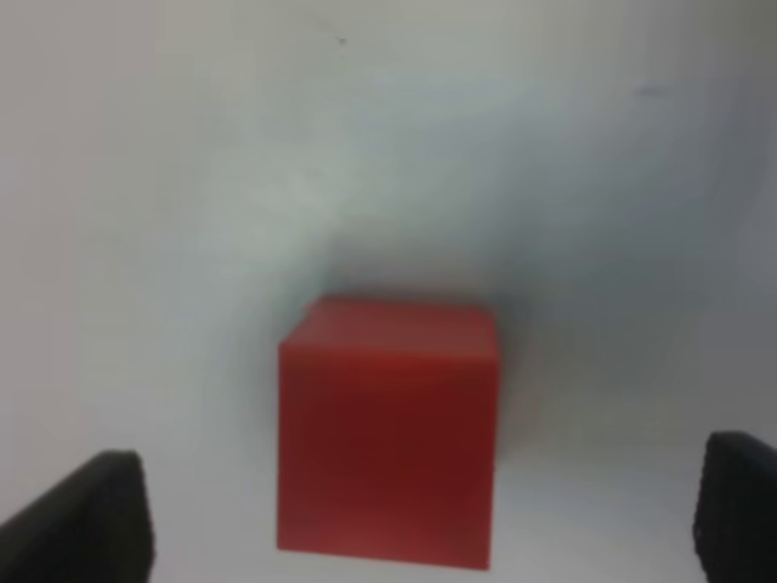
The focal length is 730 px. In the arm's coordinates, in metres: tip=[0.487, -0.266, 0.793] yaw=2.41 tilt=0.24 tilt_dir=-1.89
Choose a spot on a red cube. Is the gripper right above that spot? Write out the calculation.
Red cube: pixel (390, 425)
Where the gripper would land: (418, 451)
Offset right in the picture: about -0.005 m
Offset up in the picture: about 0.005 m
Picture right, in the arm's axes = (cos(yaw), sin(yaw)) = (cos(2.41), sin(2.41)) = (-0.744, 0.668)
Picture up, in the arm's axes = (-sin(yaw), cos(yaw)) = (-0.668, -0.744)
Move = offset right * picture right + offset up * picture up = -0.005 * (-0.744, 0.668) + 0.005 * (-0.668, -0.744) = (0.000, -0.007) m
Target = tip + move = (0.487, -0.266) + (0.000, -0.007) = (0.487, -0.273) m
Length of the move = sqrt(0.000^2 + (-0.007)^2) = 0.007 m
Lined up (within 0.02 m)? 0.007 < 0.02, so yes
